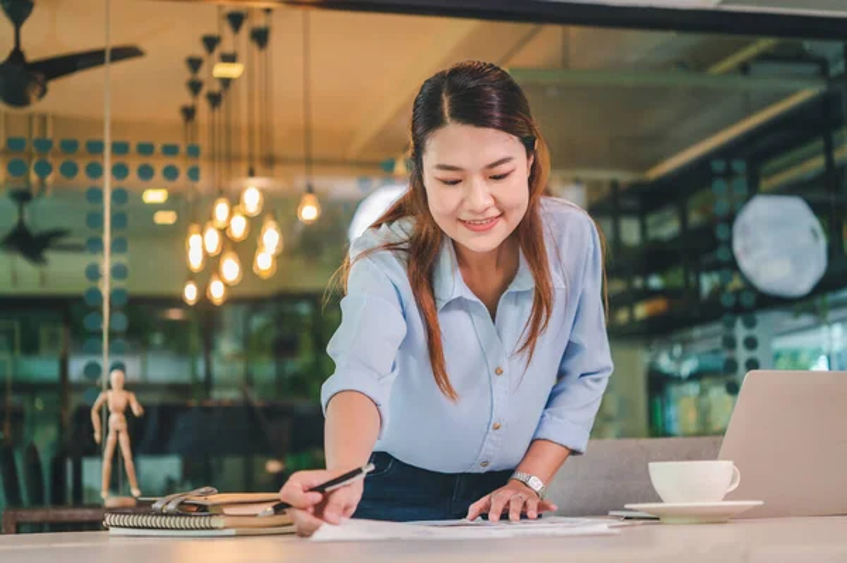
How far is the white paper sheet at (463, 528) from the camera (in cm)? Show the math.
Edge pixels: (315, 532), (617, 526)
True size ≈ 27.7 cm
Size in the image = √((617 - 315)² + (532 - 526)²) = 302 px
Focal length ≈ 1170 px
Distance = focal length × true size / size in the image = 1170 × 27.7 / 302 = 107.3 cm
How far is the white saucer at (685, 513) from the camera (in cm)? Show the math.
Edge pixels: (625, 508), (762, 504)
True size ≈ 15.6 cm
Size in the image = √((762 - 625)² + (508 - 504)²) = 137 px
Distance = focal length × true size / size in the image = 1170 × 15.6 / 137 = 133.2 cm
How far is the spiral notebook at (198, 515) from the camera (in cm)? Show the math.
Edge pixels: (104, 515), (289, 515)
True size ≈ 21.1 cm
Size in the image = 289 - 104 = 185 px
Distance = focal length × true size / size in the image = 1170 × 21.1 / 185 = 133.4 cm
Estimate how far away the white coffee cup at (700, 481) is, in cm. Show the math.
Edge pixels: (650, 482), (740, 479)
True size ≈ 10.9 cm
Size in the image = √((740 - 650)² + (482 - 479)²) = 90 px
Distance = focal length × true size / size in the image = 1170 × 10.9 / 90 = 141.7 cm
